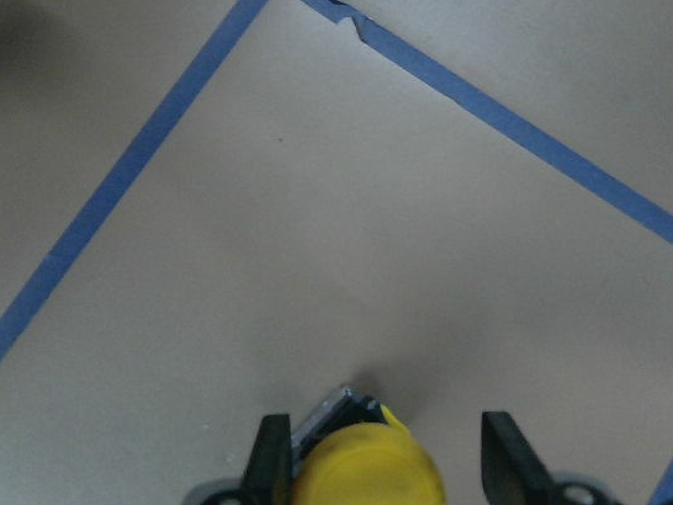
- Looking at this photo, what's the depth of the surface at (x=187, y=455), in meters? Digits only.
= 0.212
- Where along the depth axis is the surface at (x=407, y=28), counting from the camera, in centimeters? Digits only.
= 23.0
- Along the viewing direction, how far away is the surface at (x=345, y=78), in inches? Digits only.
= 9.0
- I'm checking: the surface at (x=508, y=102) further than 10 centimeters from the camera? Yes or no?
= Yes
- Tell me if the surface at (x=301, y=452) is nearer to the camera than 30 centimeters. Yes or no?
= Yes
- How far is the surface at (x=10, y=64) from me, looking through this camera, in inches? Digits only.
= 9.0
